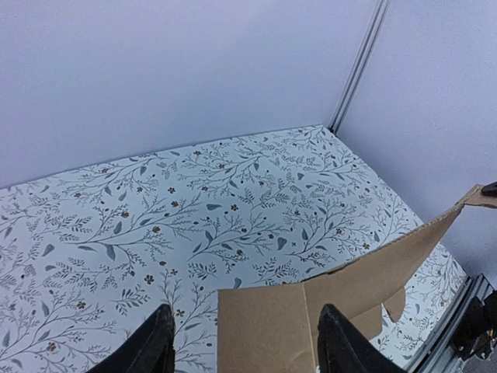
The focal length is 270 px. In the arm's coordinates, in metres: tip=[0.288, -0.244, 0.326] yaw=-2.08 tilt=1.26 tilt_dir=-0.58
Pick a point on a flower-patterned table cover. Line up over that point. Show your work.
Flower-patterned table cover: pixel (107, 241)
Spot straight below the gripper: (219, 352)
Error right in the picture ≈ -0.194 m
Error up in the picture ≈ 0.214 m
Picture right, in the arm's axes = (cos(yaw), sin(yaw)) = (cos(-2.08), sin(-2.08)) = (-0.487, -0.873)
Picture up, in the arm's axes = (-sin(yaw), cos(yaw)) = (0.873, -0.487)
Move = error right × picture right + error up × picture up = -0.194 × (-0.487, -0.873) + 0.214 × (0.873, -0.487) = (0.281, 0.065) m
Target = tip + move = (0.288, -0.244) + (0.281, 0.065) = (0.569, -0.179) m
Distance to move = √(0.281² + 0.065²) = 0.288 m
Lined up already (within 0.02 m)? 0.288 ≥ 0.02, so no
